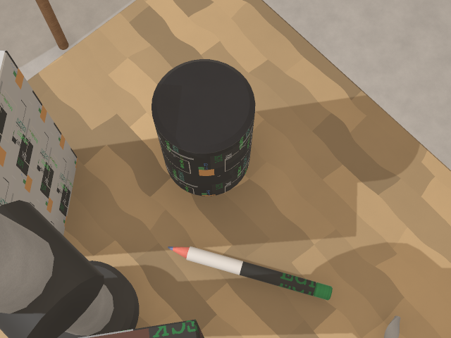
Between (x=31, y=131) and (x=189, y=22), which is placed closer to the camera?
(x=31, y=131)

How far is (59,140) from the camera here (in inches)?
18.43

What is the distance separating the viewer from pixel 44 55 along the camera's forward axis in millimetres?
1632

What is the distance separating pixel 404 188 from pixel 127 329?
0.260m

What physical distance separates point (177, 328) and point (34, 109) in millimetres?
202

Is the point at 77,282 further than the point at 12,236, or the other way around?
the point at 77,282

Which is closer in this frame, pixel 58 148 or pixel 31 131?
pixel 31 131

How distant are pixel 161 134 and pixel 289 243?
0.154 metres

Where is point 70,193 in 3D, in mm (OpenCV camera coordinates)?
(-132, 21, 512)

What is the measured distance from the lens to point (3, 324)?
29.2 centimetres

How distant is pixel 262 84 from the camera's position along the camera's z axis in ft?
1.803

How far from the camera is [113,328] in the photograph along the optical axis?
1.452 ft

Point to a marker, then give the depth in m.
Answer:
[254,272], 0.480 m

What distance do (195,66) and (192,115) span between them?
0.039 m

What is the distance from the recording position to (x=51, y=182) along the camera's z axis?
1.497 ft

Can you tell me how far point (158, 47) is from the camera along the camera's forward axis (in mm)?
562

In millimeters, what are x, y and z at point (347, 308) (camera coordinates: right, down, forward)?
(99, 112, 482)

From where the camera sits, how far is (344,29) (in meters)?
1.660
